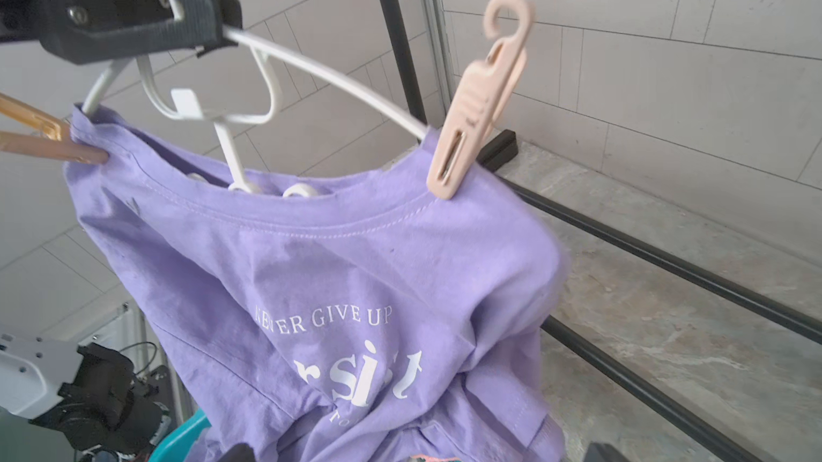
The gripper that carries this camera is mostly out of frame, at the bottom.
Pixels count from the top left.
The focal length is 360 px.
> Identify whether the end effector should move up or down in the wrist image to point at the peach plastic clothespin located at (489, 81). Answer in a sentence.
Seen from the hand camera, aiming at the peach plastic clothespin located at (489, 81) calls for a shift up.
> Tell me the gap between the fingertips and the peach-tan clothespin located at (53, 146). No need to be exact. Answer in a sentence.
The gap from the gripper tips to the peach-tan clothespin located at (53, 146) is around 10 in.
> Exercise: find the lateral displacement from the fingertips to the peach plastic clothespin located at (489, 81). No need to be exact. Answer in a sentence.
Lining my fingers up with the peach plastic clothespin located at (489, 81) takes a sideways move of 1 in to the right.
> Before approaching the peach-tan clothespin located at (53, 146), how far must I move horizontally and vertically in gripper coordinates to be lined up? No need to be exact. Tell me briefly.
Shift 8 in to the left and 2 in up.
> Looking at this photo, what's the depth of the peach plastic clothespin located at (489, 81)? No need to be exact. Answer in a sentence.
The z-distance from the camera to the peach plastic clothespin located at (489, 81) is 5 in.
